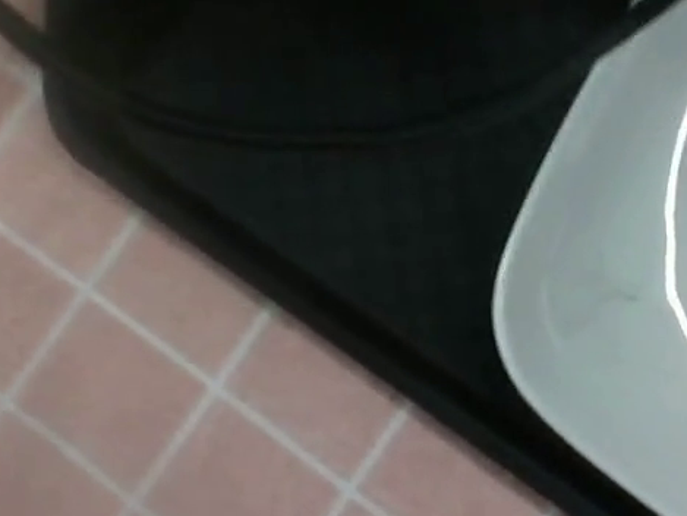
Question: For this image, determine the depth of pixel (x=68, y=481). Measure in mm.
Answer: 385

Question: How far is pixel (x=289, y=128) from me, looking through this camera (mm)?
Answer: 376

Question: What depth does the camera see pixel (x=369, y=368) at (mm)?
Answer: 364

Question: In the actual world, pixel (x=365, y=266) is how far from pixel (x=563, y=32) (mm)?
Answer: 84

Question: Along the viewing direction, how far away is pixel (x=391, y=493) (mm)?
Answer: 367

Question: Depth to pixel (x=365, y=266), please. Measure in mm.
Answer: 368

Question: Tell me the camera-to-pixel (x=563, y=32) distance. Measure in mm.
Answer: 363

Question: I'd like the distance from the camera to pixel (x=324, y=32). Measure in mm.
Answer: 376

